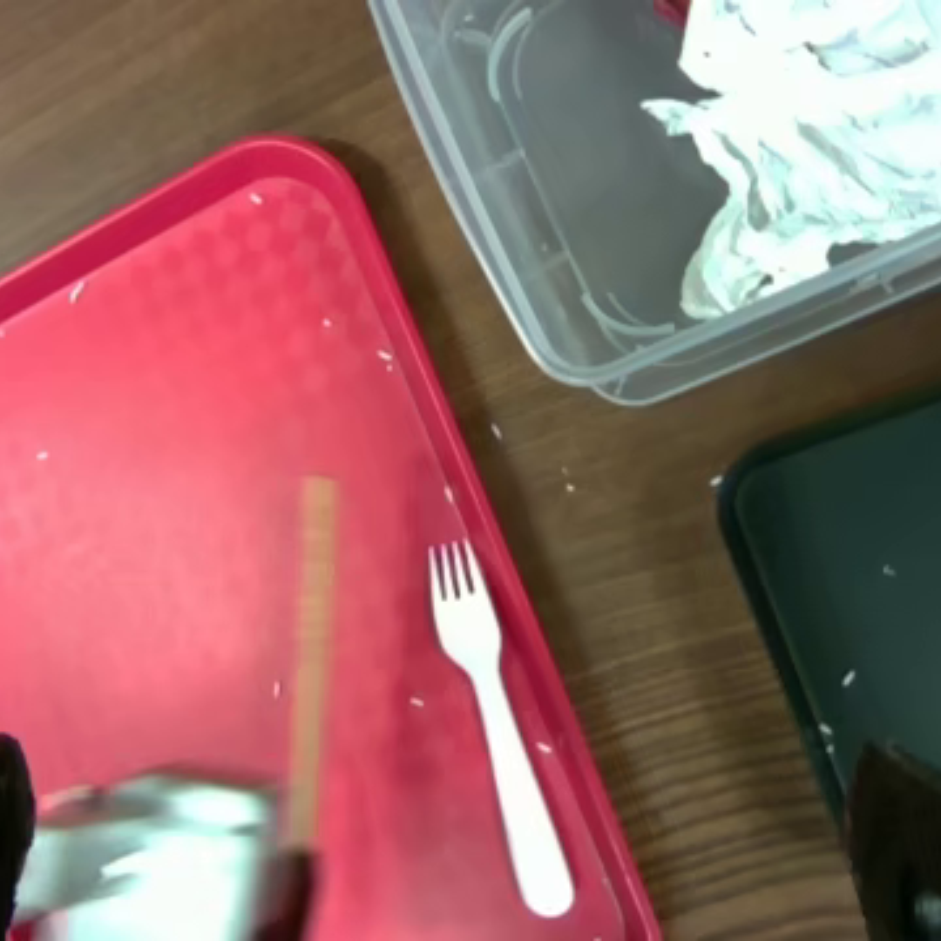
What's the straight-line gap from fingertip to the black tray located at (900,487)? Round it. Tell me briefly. Something like 29 cm.
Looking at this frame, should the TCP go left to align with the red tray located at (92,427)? Yes.
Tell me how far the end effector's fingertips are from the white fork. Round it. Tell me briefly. Roughly 26 cm.
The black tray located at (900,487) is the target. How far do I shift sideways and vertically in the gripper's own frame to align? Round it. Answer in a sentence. It's 17 cm to the right and 7 cm down in the gripper's frame.
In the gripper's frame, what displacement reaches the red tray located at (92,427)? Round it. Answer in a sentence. The fingertips will meet the red tray located at (92,427) after a gripper-frame move of 17 cm to the left, 8 cm down and 30 cm forward.
